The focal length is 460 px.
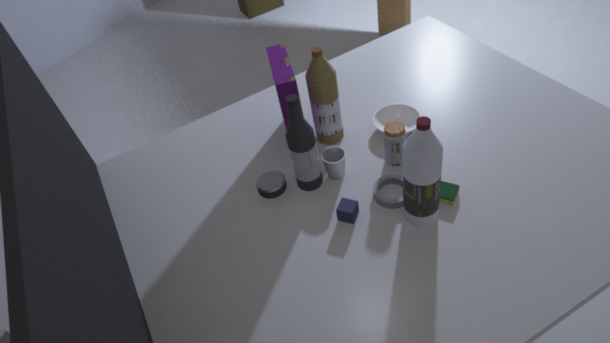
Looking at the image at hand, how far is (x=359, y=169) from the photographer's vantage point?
134.0 cm

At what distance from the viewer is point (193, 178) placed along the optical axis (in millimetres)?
1425

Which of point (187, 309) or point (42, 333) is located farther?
point (187, 309)

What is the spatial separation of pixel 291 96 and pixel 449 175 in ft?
1.62

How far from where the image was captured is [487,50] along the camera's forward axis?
1655mm

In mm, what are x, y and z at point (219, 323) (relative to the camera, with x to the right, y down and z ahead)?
(-197, 351, 1065)

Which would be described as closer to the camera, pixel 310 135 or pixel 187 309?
pixel 187 309

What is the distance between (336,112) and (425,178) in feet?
1.36

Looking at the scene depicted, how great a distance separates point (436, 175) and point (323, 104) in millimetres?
424

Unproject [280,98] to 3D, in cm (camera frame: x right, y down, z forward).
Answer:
(-6.7, -19.8, 125.0)

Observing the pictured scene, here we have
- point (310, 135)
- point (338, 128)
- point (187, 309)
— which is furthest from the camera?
point (338, 128)

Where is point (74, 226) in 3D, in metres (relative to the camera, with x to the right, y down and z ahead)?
(-0.448, 0.107, 0.898)

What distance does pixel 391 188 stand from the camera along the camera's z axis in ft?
4.17

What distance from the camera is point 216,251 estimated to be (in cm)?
121.3

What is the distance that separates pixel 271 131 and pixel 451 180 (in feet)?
1.96

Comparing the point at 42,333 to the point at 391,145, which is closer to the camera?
the point at 42,333

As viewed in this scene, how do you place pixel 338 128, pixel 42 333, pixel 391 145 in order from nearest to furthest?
pixel 42 333 → pixel 391 145 → pixel 338 128

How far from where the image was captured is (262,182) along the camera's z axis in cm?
131.8

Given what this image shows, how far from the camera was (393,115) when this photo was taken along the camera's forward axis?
1.47m

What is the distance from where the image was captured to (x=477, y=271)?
1056 mm

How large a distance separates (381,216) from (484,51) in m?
0.83

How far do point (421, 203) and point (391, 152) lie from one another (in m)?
0.23

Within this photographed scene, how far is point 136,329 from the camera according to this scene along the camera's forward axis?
3.176 ft
